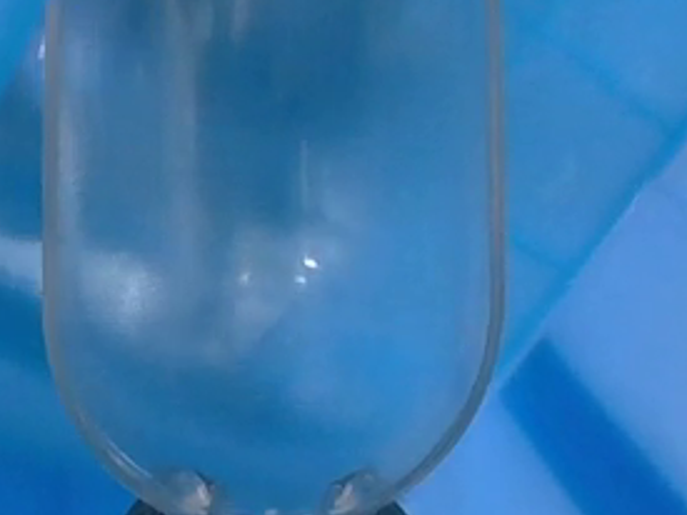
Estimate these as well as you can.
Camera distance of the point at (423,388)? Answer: Close to 13.1 cm.
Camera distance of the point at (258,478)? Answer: Close to 12.3 cm.
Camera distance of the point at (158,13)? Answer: Close to 13.1 cm.
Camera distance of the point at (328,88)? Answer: Close to 13.4 cm.
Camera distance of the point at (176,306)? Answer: Close to 12.8 cm.
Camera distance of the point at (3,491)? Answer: Close to 17.8 cm.
